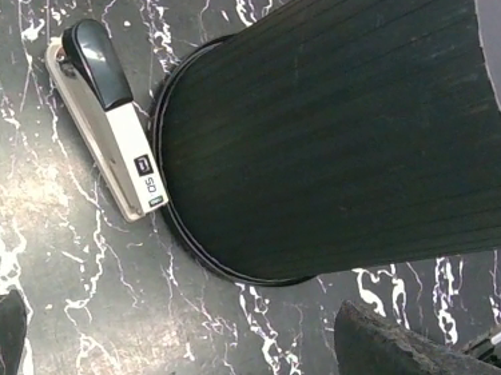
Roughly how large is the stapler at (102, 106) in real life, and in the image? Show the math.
Actual size: about 14.0 cm
Edge pixels: (68, 29), (149, 211)
Size in the image = sqrt((149 - 68)^2 + (211 - 29)^2) = 199 px
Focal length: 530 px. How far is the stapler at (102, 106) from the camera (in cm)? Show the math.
Depth = focal length * actual size / size in the image = 530 * 14.0 / 199 = 37.3 cm
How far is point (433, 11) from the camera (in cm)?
22.7
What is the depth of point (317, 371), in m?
0.503
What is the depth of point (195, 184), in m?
0.397
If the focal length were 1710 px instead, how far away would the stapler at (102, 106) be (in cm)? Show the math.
Depth = focal length * actual size / size in the image = 1710 * 14.0 / 199 = 120.3 cm
